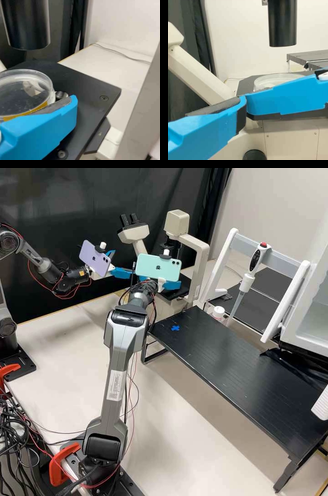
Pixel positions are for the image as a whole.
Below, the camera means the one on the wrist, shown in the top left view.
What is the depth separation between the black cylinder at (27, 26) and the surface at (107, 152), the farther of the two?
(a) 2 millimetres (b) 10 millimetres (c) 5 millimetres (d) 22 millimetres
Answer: d
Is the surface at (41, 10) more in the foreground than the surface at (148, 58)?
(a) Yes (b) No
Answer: a
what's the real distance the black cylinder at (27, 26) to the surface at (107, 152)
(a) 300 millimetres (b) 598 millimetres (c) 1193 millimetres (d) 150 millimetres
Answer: d
